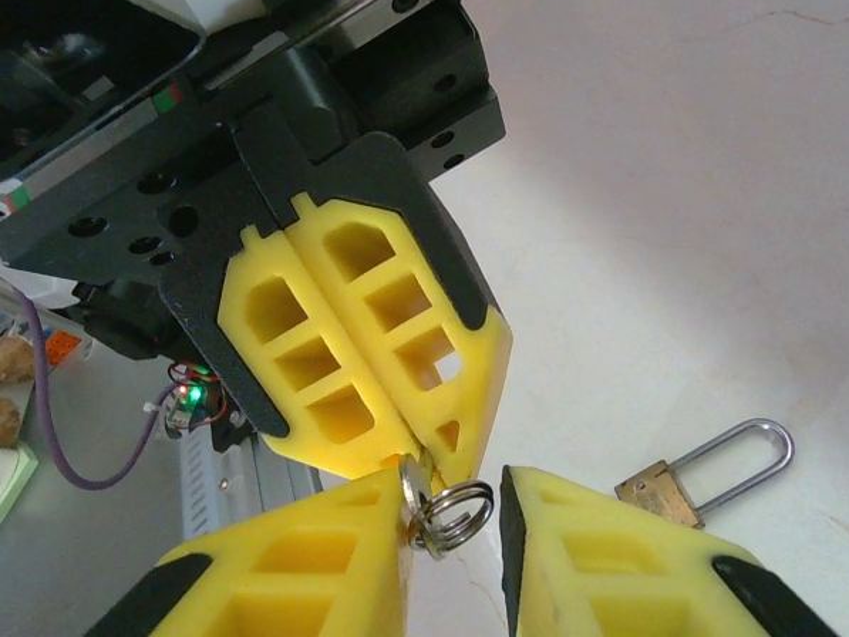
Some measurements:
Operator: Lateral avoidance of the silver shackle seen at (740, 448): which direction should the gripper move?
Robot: Left.
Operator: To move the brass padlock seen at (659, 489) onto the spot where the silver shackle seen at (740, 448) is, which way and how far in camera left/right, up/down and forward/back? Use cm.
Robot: Right: 3 centimetres, then up: 2 centimetres, then back: 0 centimetres.
